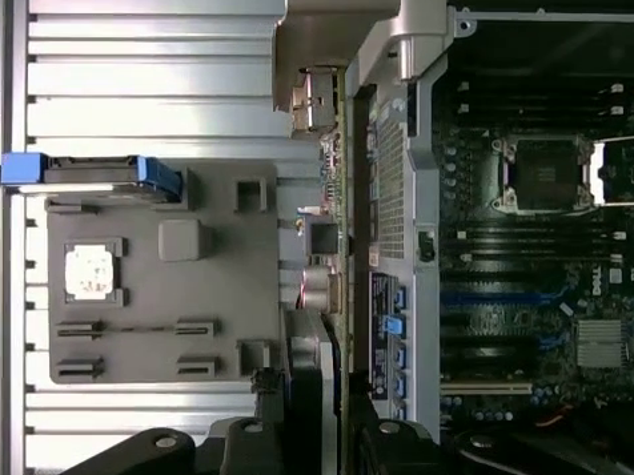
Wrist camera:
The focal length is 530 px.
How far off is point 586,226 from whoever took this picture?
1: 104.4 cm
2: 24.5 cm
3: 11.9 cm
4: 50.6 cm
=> 4
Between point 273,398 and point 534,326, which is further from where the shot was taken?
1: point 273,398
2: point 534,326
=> 2
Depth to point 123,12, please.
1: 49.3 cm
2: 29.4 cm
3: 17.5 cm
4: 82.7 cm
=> 1
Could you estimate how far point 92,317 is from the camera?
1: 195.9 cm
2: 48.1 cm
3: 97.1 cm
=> 2
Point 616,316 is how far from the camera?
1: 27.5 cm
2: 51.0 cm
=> 2
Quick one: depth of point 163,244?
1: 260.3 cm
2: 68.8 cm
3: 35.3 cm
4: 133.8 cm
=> 3
